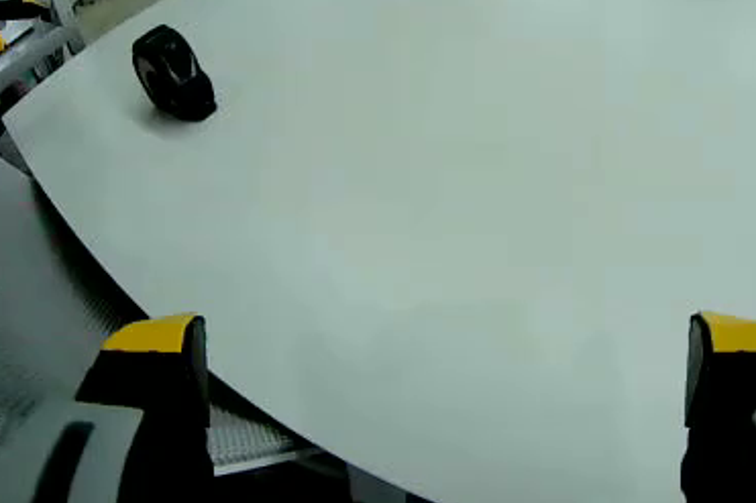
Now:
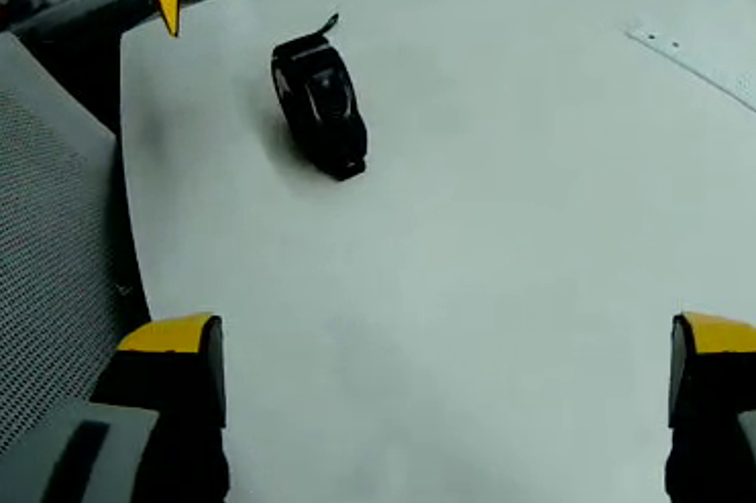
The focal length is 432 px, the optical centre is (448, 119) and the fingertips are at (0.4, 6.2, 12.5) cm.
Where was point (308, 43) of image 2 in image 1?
[155, 31]
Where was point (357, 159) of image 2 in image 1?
[210, 102]
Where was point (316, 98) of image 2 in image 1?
[172, 64]
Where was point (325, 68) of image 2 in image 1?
[171, 40]
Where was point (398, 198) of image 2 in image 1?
[256, 127]
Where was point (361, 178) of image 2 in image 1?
[218, 114]
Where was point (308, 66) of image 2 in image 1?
[160, 43]
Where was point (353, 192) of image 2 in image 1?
[215, 127]
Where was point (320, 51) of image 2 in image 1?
[164, 32]
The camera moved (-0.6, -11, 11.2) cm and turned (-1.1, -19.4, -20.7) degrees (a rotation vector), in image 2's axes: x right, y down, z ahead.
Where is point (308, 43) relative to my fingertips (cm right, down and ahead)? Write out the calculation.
In image 1: (155, 31)
Lens distortion: too large to triangulate
Estimated depth ~ 30.2 cm
Right of the camera ~ -10.3 cm
Down from the camera ~ -5.5 cm
From the fingertips = (right, down, depth) - fingertips = (-10.3, -5.5, 30.2) - (0.4, 6.2, 12.5) = (-10.7, -11.7, 17.7) cm
Is that point where the fingertips would close? no
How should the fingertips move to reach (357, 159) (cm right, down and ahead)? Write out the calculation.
In image 1: (210, 102)
Lens distortion: too large to triangulate
Estimated depth ~ 31.4 cm
Right of the camera ~ -6.8 cm
Down from the camera ~ 3.0 cm
From the fingertips = (right, down, depth) - fingertips = (-6.8, 3.0, 31.4) - (0.4, 6.2, 12.5) = (-7.2, -3.2, 18.9) cm
Is that point where the fingertips would close? no
